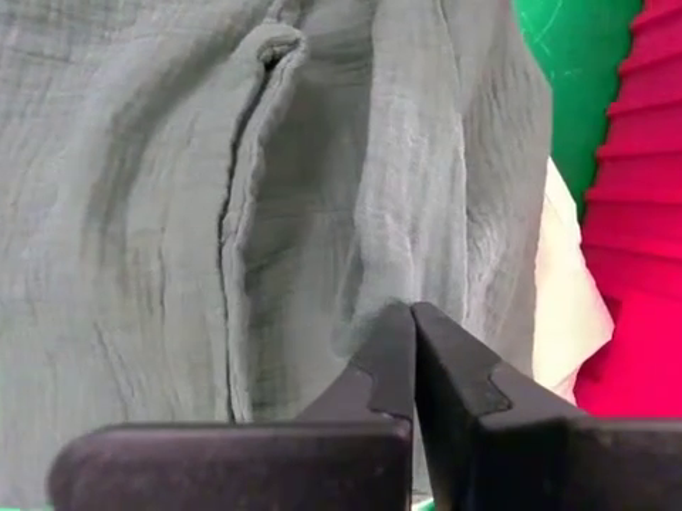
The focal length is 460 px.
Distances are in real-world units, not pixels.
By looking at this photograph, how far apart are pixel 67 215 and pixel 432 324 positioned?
18.6cm

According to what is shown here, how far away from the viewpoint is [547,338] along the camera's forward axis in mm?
267

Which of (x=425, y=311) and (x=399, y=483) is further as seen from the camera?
(x=425, y=311)

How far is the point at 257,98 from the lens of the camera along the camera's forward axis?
20.0 cm

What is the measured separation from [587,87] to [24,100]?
1.143 ft

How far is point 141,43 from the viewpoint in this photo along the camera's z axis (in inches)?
8.78

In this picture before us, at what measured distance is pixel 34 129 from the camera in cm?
22.2

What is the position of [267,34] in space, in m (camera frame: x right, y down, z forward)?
(-0.031, -0.096, 0.201)

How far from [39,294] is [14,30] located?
124 mm

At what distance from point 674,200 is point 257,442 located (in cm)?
30.6

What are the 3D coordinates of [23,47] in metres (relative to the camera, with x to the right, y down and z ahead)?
(-0.149, -0.098, 0.221)

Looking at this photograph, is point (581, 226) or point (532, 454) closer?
point (532, 454)

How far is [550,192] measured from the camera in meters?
0.267

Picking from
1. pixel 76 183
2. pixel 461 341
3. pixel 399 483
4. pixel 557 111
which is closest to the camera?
pixel 399 483

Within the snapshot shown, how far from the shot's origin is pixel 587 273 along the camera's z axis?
0.278 meters

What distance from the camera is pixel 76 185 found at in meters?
0.209

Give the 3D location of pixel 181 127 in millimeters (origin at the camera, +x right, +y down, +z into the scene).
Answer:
(-74, -60, 217)

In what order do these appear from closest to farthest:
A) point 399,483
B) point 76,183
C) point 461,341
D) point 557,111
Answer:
point 399,483
point 461,341
point 76,183
point 557,111

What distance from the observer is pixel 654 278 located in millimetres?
261

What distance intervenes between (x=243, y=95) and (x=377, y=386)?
0.544 ft

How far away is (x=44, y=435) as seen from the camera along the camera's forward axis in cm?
21.8

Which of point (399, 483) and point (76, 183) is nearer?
point (399, 483)

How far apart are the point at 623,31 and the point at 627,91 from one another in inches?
1.86
